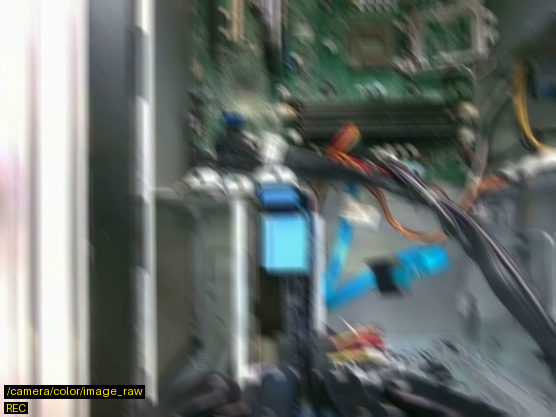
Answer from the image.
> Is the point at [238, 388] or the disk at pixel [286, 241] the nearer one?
the point at [238, 388]
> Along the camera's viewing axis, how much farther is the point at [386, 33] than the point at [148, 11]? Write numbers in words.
six inches
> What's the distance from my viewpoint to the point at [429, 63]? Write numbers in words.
twelve inches
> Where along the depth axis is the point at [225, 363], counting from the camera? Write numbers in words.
nine inches
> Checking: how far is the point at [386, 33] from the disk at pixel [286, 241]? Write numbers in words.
nine inches
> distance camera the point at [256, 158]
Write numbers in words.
ten inches
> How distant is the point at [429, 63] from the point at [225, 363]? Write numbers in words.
eleven inches
